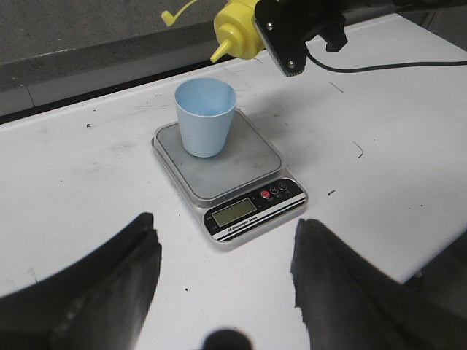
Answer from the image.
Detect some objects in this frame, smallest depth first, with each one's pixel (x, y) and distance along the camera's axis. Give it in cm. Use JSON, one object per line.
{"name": "silver digital kitchen scale", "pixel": [238, 194], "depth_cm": 45.4}
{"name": "light blue cup", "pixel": [205, 107], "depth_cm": 46.6}

